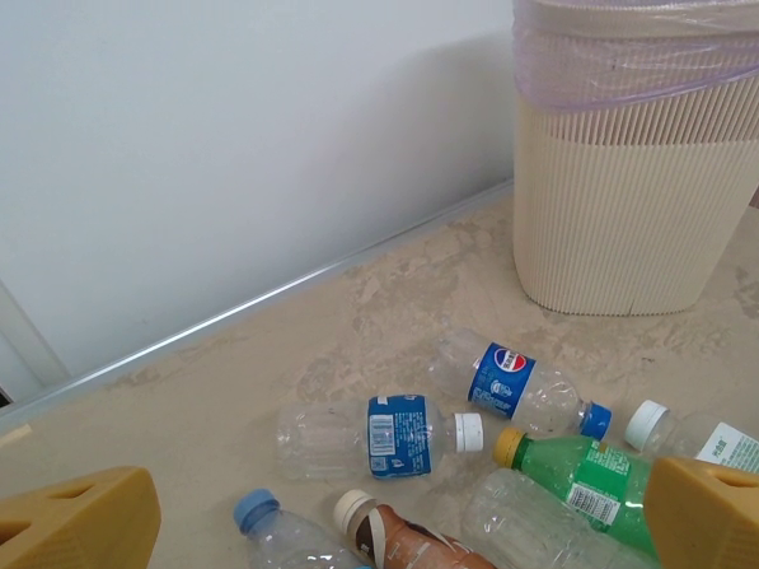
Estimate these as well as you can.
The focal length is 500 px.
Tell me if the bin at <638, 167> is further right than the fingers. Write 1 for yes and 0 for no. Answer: 1
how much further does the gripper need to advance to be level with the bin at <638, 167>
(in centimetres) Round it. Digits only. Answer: 36
